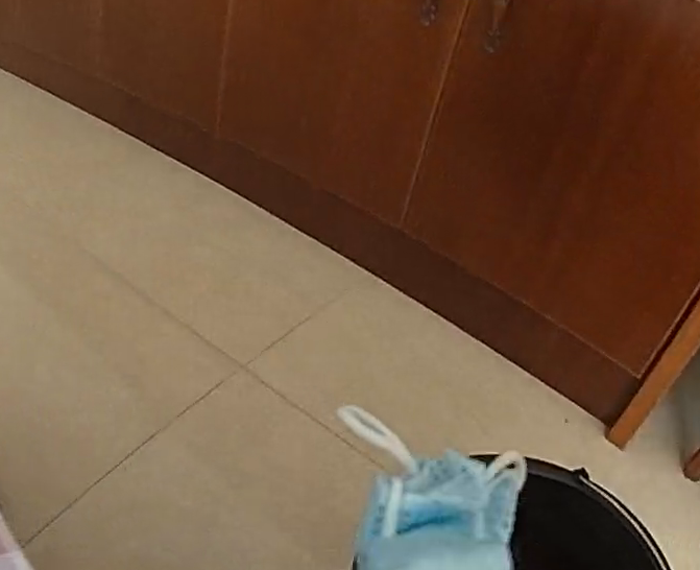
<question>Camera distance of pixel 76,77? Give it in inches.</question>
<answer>Roughly 49.0 in from the viewpoint.</answer>
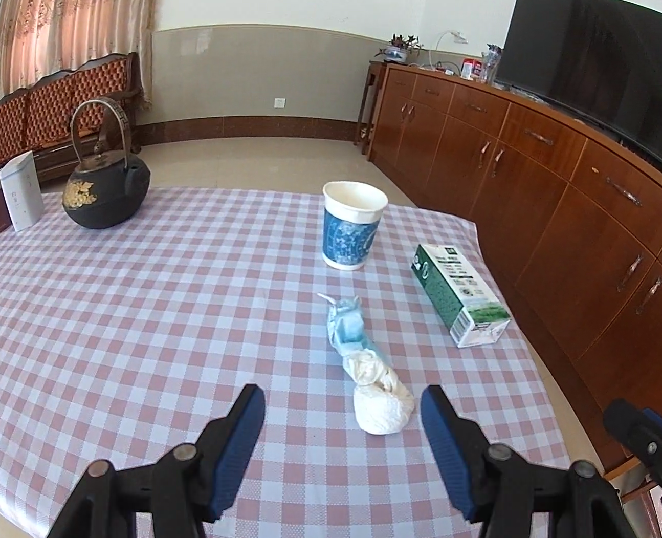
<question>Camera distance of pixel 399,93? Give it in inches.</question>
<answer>Roughly 66.5 in from the viewpoint.</answer>
